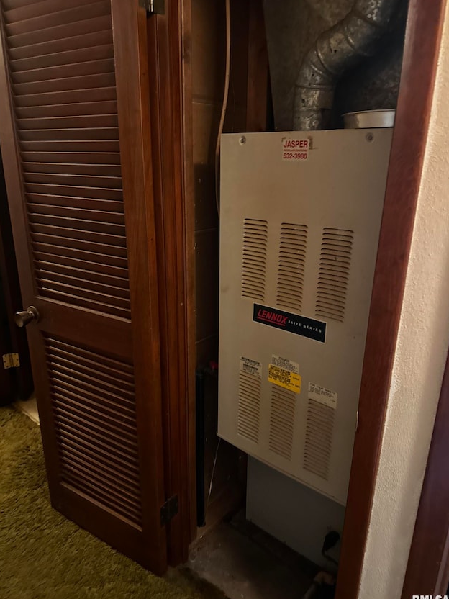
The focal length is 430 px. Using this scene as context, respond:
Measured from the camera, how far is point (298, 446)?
123 cm

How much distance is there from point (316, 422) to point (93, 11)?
1185mm

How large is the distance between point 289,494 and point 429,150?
1204mm

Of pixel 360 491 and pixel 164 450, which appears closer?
pixel 360 491

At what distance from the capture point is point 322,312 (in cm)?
108

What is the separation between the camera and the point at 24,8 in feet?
3.84

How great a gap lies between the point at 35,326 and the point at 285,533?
45.8 inches

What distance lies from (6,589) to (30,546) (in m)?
0.16

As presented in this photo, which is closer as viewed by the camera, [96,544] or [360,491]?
[360,491]

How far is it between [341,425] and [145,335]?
58cm

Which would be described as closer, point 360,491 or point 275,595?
point 360,491

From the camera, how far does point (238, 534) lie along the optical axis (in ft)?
5.45

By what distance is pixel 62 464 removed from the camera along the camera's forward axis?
164cm

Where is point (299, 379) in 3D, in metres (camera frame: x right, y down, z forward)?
(0.20, 0.22, 1.17)

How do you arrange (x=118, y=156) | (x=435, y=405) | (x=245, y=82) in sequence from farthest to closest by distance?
(x=245, y=82)
(x=118, y=156)
(x=435, y=405)

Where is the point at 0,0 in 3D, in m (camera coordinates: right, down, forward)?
(-0.63, -0.83, 1.21)

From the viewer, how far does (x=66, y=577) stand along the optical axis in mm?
1484

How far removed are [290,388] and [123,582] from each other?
923 millimetres

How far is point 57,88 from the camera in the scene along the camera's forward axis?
1181 millimetres

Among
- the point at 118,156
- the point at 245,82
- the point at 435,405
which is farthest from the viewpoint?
the point at 245,82

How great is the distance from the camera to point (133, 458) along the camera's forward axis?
140 centimetres

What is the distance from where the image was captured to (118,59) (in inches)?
40.7

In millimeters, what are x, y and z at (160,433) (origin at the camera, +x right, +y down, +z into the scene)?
(-200, 414, 1336)
